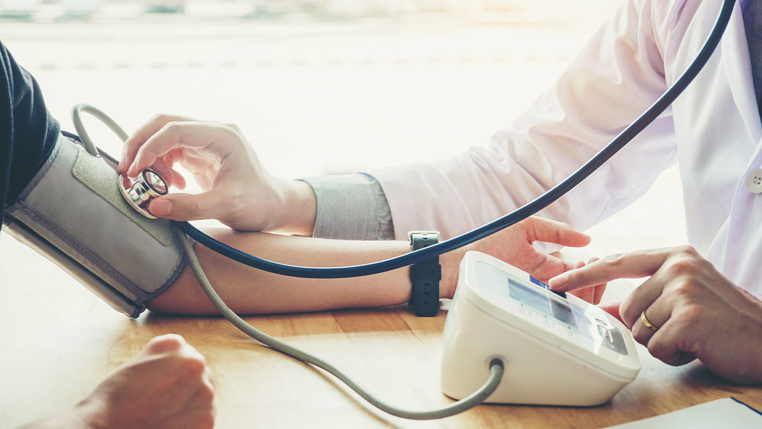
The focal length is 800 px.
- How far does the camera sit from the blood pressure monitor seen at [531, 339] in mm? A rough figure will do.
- It's roughly 520 mm from the lens.
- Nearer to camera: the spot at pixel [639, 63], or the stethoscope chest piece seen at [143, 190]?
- The stethoscope chest piece seen at [143, 190], I think.
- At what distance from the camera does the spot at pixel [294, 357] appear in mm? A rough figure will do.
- Its depth is about 592 mm.
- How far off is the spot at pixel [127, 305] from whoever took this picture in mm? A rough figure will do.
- Close to 641 mm.
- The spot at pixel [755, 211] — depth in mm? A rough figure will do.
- Around 682 mm.
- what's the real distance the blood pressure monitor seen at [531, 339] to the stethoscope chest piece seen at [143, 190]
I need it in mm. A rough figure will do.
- About 322 mm.
